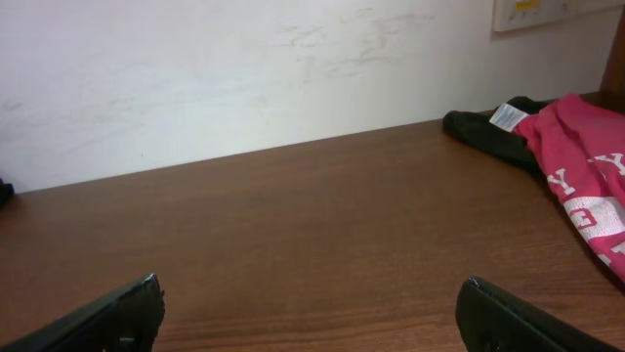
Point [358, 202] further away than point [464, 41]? no
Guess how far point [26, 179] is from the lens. 25.6 inches
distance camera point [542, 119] 17.2 inches
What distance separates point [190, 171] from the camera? 23.5 inches
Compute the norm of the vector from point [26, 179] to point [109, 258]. 16.4 inches
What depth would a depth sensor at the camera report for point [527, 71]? 22.4 inches
